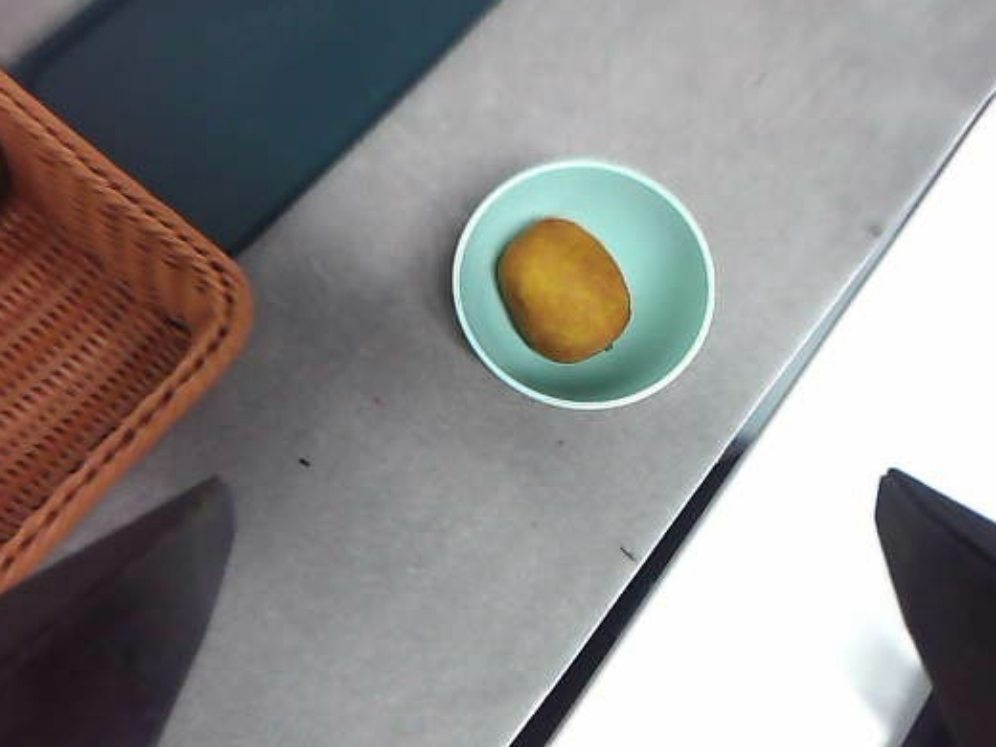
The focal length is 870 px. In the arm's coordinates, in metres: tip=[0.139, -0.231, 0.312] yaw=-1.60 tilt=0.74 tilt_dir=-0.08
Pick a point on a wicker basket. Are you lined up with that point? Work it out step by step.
Wicker basket: at (87, 315)
Where the gripper would land if it went straight down: (533, 596)
Error right in the picture ≈ -0.213 m
Error up in the picture ≈ 0.125 m
Picture right, in the arm's axes = (cos(yaw), sin(yaw)) = (cos(-1.60), sin(-1.60)) = (-0.029, -1.000)
Picture up, in the arm's axes = (-sin(yaw), cos(yaw)) = (1.000, -0.029)
Move = error right × picture right + error up × picture up = -0.213 × (-0.029, -1.000) + 0.125 × (1.000, -0.029) = (0.131, 0.209) m
Target = tip + move = (0.139, -0.231) + (0.131, 0.209) = (0.270, -0.022) m
Length of the move = √(0.131² + 0.209²) = 0.247 m
Lined up (within 0.02 m)? 0.247 ≥ 0.02, so no
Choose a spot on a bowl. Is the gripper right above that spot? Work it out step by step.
Bowl: at (644, 225)
Where the gripper would land if it went straight down: (533, 596)
Error right in the picture ≈ 0.053 m
Error up in the picture ≈ 0.173 m
Picture right, in the arm's axes = (cos(yaw), sin(yaw)) = (cos(-1.60), sin(-1.60)) = (-0.029, -1.000)
Picture up, in the arm's axes = (-sin(yaw), cos(yaw)) = (1.000, -0.029)
Move = error right × picture right + error up × picture up = 0.053 × (-0.029, -1.000) + 0.173 × (1.000, -0.029) = (0.171, -0.058) m
Target = tip + move = (0.139, -0.231) + (0.171, -0.058) = (0.310, -0.289) m
Length of the move = √(0.171² + (-0.058)²) = 0.181 m
Lined up (within 0.02 m)? 0.181 ≥ 0.02, so no
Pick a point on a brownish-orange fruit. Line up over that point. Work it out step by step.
Brownish-orange fruit: at (558, 278)
Where the gripper would land if it went straight down: (533, 596)
Error right in the picture ≈ 0.010 m
Error up in the picture ≈ 0.137 m
Picture right, in the arm's axes = (cos(yaw), sin(yaw)) = (cos(-1.60), sin(-1.60)) = (-0.029, -1.000)
Picture up, in the arm's axes = (-sin(yaw), cos(yaw)) = (1.000, -0.029)
Move = error right × picture right + error up × picture up = 0.010 × (-0.029, -1.000) + 0.137 × (1.000, -0.029) = (0.137, -0.014) m
Target = tip + move = (0.139, -0.231) + (0.137, -0.014) = (0.276, -0.245) m
Length of the move = √(0.137² + (-0.014)²) = 0.138 m
Already lined up (within 0.02 m)? 0.138 ≥ 0.02, so no
